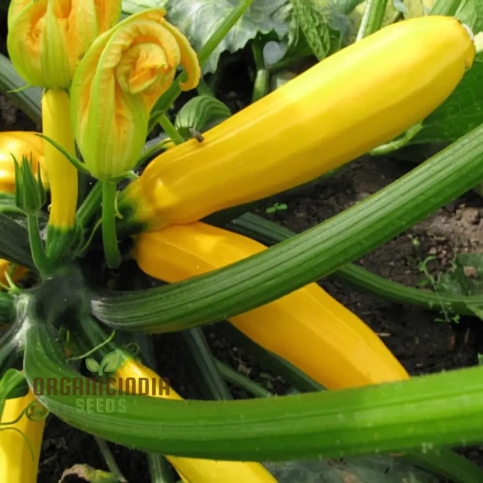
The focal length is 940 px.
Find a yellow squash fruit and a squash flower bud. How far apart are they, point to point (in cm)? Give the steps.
Yellow squash fruit: pixel (308, 124), depth ≈ 51.9 cm
Squash flower bud: pixel (125, 89), depth ≈ 44.5 cm
Offset in the image plane ≈ 9.3 cm
Depth offset = 51.9 - 44.5 = 7.4 cm
Straight-line distance = √(offset in the image plane² + depth offset²) = √(9.3² + 7.4²) = 11.9 cm
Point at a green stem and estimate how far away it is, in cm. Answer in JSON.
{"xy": [360, 273], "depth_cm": 61.8}
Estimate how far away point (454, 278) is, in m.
0.690
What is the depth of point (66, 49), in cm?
45.2
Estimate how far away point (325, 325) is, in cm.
53.3
